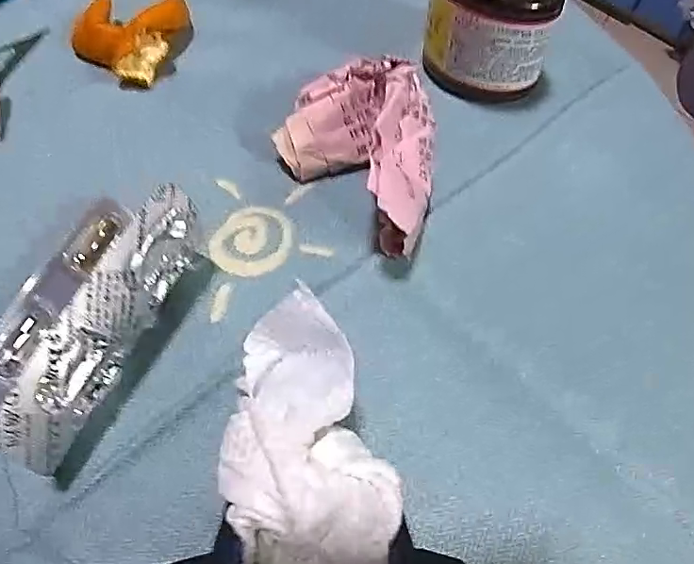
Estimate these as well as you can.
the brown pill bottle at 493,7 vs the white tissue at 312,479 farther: The brown pill bottle.
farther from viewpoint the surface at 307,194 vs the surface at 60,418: The surface at 307,194.
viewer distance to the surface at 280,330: 11.7 cm.
